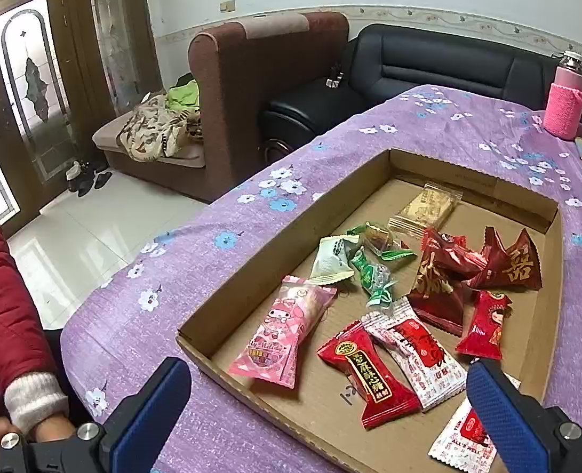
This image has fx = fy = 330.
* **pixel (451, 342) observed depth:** 20 centimeters
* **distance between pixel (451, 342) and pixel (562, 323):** 11 centimeters
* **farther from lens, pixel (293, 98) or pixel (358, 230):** Pixel (293, 98)
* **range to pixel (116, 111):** 270 centimeters
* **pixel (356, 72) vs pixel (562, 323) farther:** Pixel (356, 72)
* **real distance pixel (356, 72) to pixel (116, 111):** 237 centimeters
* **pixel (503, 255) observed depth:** 21 centimeters
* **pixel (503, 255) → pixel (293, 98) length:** 136 centimeters
